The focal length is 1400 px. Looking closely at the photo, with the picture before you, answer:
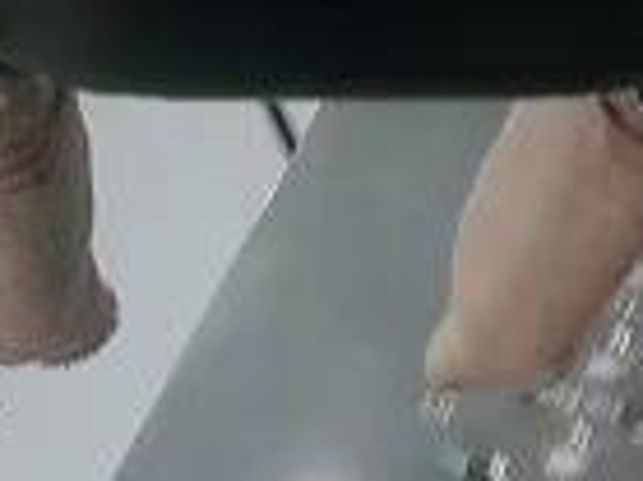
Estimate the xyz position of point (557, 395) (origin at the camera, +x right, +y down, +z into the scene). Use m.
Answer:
(0.041, 0.027, 0.249)

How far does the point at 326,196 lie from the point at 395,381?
4.4 cm

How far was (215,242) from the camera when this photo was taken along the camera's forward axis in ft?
3.809

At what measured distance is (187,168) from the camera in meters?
1.201

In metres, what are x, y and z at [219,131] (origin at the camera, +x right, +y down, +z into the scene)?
(-0.088, -0.095, 1.217)

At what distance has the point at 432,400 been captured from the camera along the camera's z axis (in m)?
0.252

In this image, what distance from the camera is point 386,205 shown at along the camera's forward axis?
276 millimetres

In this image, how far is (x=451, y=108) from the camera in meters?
0.286

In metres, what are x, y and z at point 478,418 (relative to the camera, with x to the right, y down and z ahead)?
(0.027, 0.031, 0.249)

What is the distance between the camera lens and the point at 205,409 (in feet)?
0.851

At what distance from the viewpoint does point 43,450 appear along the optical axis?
3.576 feet

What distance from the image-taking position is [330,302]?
0.267 meters

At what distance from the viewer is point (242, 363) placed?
0.263 meters
